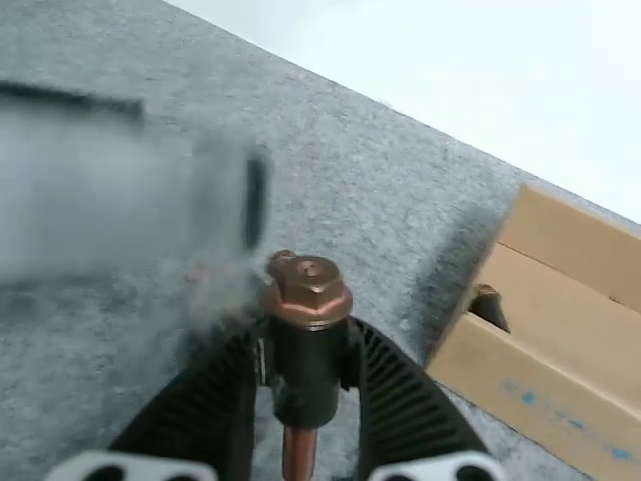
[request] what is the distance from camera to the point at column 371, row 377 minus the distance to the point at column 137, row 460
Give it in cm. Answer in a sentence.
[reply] The depth of the point at column 371, row 377 minus the depth of the point at column 137, row 460 comes out to 3.3 centimeters.
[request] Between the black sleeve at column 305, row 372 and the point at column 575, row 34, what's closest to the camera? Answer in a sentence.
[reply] Depth-wise, of the black sleeve at column 305, row 372 and the point at column 575, row 34, the nearer is the black sleeve at column 305, row 372.
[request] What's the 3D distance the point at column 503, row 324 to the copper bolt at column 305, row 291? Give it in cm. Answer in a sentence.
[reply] The actual distance between the point at column 503, row 324 and the copper bolt at column 305, row 291 is close to 19.3 centimeters.
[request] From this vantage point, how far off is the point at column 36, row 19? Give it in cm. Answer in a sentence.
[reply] The estimated depth of the point at column 36, row 19 from the camera is 43.4 centimeters.
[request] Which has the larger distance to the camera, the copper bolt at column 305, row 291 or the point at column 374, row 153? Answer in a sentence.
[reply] Between the copper bolt at column 305, row 291 and the point at column 374, row 153, the one lying at greater depth is the point at column 374, row 153.
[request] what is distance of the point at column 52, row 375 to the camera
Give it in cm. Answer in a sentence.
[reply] The point at column 52, row 375 sits 19.5 centimeters from the camera.
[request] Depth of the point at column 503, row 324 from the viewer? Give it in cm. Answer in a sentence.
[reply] The distance from the camera to the point at column 503, row 324 is 25.6 centimeters.
